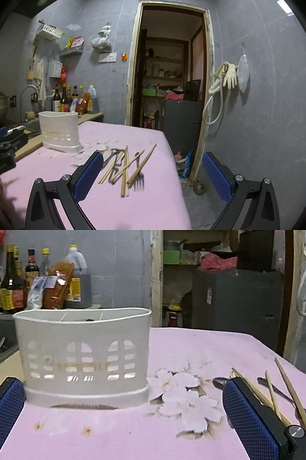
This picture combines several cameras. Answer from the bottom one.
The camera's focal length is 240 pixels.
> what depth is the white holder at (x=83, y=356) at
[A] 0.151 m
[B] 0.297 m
B
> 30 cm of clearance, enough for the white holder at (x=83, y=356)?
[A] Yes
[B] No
A
